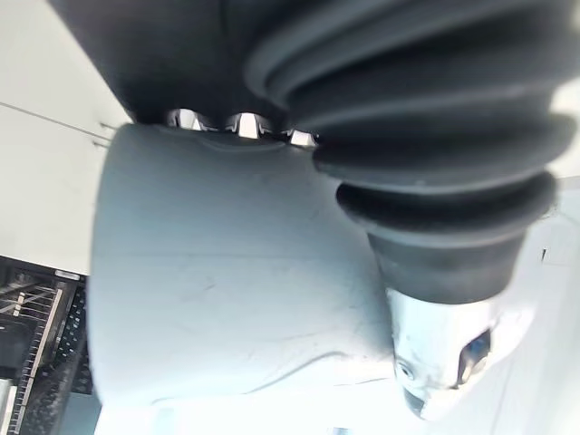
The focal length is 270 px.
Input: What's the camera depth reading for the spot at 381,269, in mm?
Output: 73
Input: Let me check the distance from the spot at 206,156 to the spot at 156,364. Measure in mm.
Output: 59
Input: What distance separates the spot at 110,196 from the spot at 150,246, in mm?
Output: 17
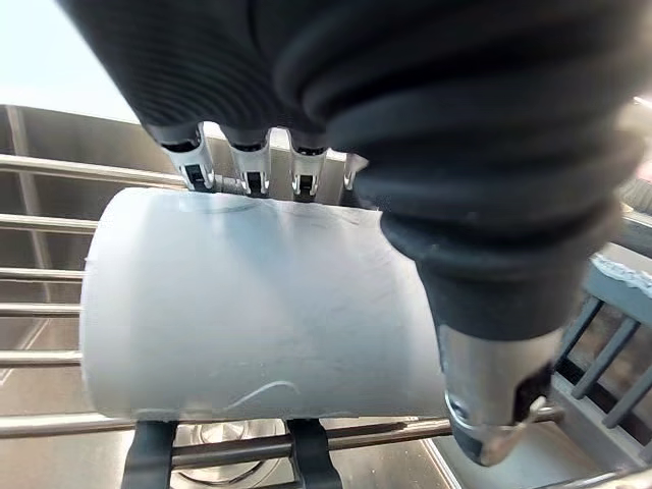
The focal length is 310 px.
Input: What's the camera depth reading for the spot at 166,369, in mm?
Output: 93
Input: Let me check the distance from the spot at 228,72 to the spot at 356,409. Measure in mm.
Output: 105
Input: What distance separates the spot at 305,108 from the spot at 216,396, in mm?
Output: 90
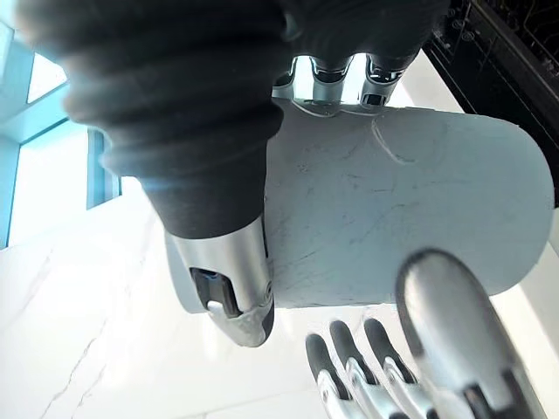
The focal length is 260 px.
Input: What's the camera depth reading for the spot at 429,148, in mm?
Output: 93
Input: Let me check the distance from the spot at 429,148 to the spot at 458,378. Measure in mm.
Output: 75
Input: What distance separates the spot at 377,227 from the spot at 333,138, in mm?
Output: 37
